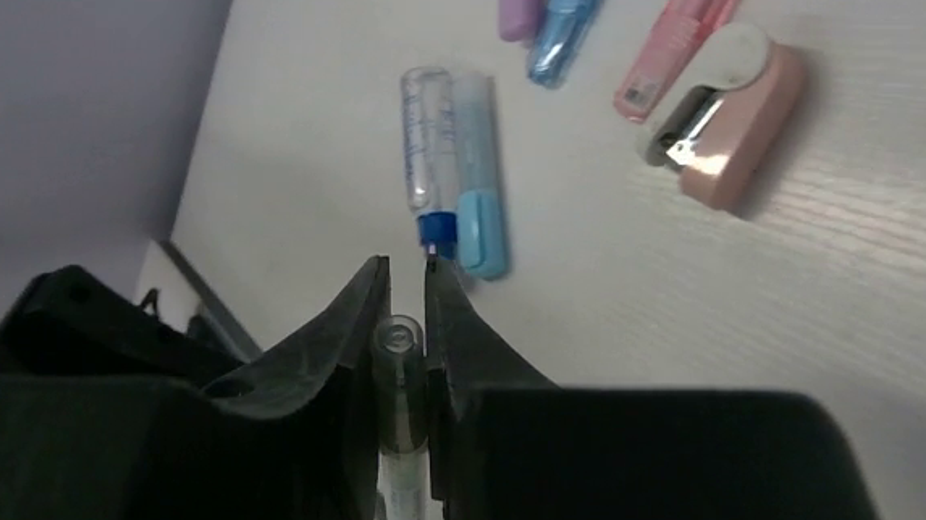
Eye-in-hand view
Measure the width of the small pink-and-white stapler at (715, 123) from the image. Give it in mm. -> 41
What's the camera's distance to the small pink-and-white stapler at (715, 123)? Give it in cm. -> 23.3
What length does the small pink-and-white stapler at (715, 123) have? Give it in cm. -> 6.0
